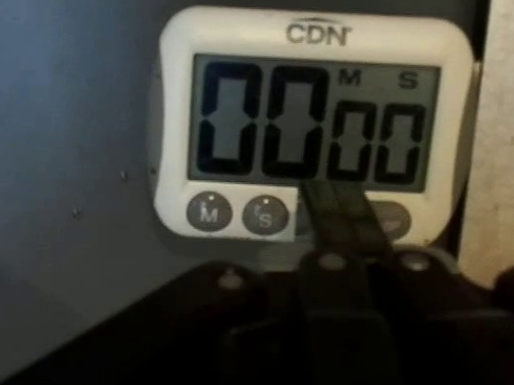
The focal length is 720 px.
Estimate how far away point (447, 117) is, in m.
0.183
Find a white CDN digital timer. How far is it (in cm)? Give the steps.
Pixel: (303, 95)
Opposite edges: (150, 119), (461, 135)
Span in the image = sqrt((461 - 150)^2 + (135 - 119)^2) = 311 px
Physical span ≈ 8.0 cm
Distance = focal length * physical span / span in the image = 720 * 8.0 / 311 = 18.5 cm
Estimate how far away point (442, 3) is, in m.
0.203
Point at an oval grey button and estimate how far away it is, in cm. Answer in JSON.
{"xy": [207, 206], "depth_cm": 19.0}
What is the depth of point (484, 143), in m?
0.201
